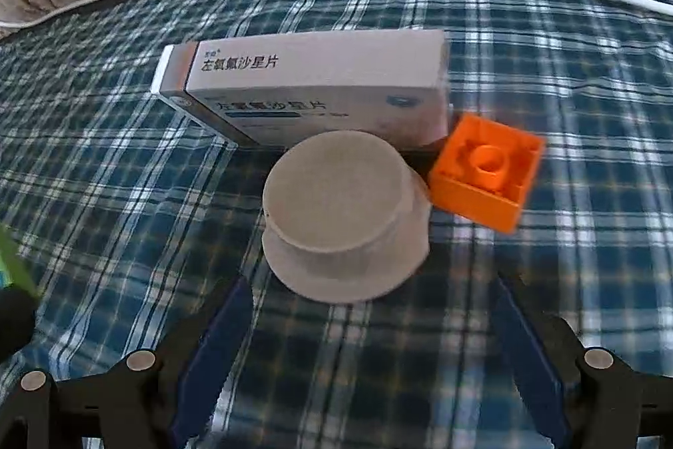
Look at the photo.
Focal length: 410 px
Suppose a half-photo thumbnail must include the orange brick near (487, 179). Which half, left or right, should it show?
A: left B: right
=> B
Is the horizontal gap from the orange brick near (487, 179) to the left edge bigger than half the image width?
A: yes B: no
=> A
